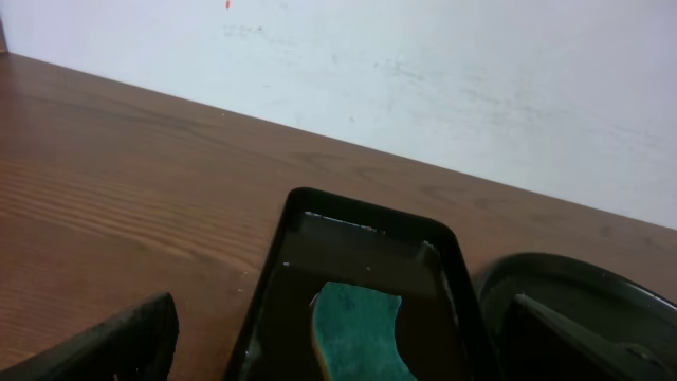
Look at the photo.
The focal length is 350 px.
### Report the distance the green sponge @ <355, 310> lies ahead of the fingertips along the gripper's heading. Round it. Tell me briefly.
5 in from the fingertips.

